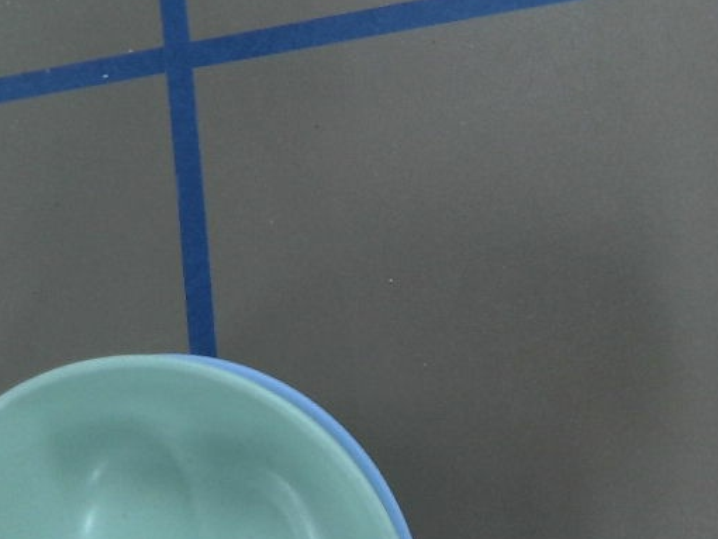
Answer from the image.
Between pixel (51, 270) and pixel (358, 518), the one that lies farther from the camera is pixel (51, 270).
As far as I can tell, pixel (683, 348) is 208 millimeters from the camera.
The estimated distance from pixel (186, 483) to pixel (466, 421) is 92 millimeters.
The camera is separated from pixel (186, 483) by 200 millimeters.
The distance of pixel (434, 525) from pixel (683, 348) is about 99 millimeters.
The Euclidean distance from pixel (449, 372) to pixel (358, 518) measures 58 millimeters.
The z-distance from the camera to pixel (466, 421) is 215 millimeters.
